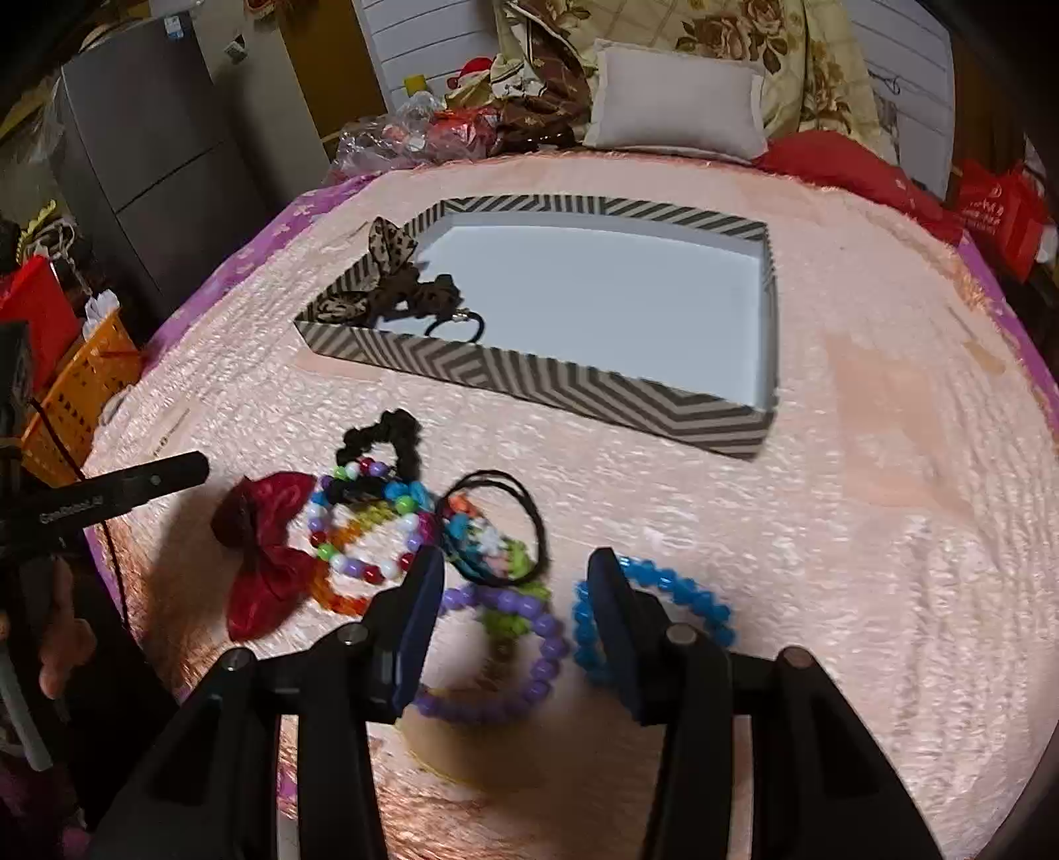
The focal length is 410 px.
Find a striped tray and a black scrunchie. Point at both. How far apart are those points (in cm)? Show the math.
Striped tray: pixel (700, 419), depth ≈ 16.8 cm
Black scrunchie: pixel (480, 574), depth ≈ 15.6 cm
Offset in the image plane ≈ 11.6 cm
Depth offset = 16.8 - 15.6 = 1.2 cm
Straight-line distance = √(offset in the image plane² + depth offset²) = √(11.6² + 1.2²) = 11.7 cm
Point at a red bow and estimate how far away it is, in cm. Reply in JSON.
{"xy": [251, 518], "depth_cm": 19.5}
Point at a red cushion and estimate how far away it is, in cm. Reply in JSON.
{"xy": [785, 156], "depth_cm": 44.7}
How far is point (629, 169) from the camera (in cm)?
45.6
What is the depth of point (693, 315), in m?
0.239
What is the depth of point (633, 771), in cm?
11.0
